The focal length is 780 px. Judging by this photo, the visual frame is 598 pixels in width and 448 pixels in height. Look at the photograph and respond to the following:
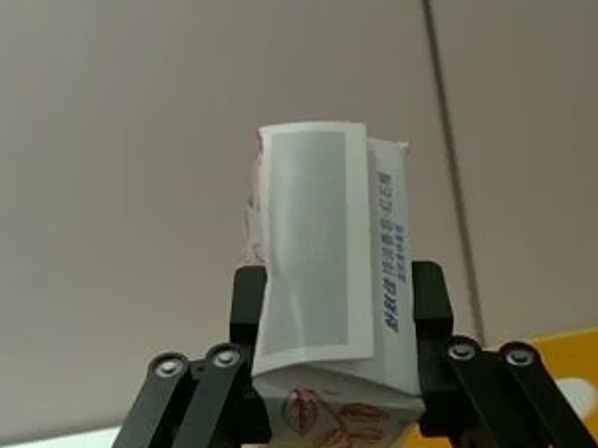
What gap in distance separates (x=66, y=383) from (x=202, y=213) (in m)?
0.191

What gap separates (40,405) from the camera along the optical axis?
615mm

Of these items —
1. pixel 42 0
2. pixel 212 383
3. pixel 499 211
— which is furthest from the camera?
pixel 499 211

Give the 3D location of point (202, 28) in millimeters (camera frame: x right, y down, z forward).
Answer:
(-57, -116, 461)

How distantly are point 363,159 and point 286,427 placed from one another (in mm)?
56

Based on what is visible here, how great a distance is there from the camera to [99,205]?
1.700 feet

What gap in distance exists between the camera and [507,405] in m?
0.142

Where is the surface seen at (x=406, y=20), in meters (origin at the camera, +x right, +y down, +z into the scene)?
(0.064, -0.120, 0.458)

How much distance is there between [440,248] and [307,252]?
398 mm

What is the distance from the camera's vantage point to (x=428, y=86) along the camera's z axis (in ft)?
1.559

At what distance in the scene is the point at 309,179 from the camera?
0.525ft

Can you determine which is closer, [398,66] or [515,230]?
[398,66]

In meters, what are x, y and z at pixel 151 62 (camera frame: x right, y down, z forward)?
(-0.089, -0.098, 0.470)

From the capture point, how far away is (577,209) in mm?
519

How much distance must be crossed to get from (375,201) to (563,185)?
383mm

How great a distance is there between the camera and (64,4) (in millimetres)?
456

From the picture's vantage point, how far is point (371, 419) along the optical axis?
0.148 m

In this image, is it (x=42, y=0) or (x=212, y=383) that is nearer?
(x=212, y=383)

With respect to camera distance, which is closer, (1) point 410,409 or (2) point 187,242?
(1) point 410,409

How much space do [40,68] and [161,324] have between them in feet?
0.664

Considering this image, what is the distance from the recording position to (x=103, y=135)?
1.618ft

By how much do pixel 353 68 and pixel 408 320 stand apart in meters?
0.338

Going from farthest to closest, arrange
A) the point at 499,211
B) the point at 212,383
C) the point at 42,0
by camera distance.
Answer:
the point at 499,211 > the point at 42,0 > the point at 212,383
